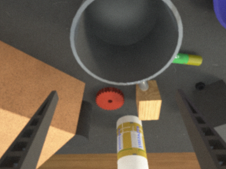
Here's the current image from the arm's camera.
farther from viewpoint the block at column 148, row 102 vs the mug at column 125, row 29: The block.
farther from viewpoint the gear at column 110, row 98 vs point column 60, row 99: The gear at column 110, row 98.
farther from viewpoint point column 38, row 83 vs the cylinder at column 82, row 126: The cylinder at column 82, row 126.
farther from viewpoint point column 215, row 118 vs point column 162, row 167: Point column 162, row 167.
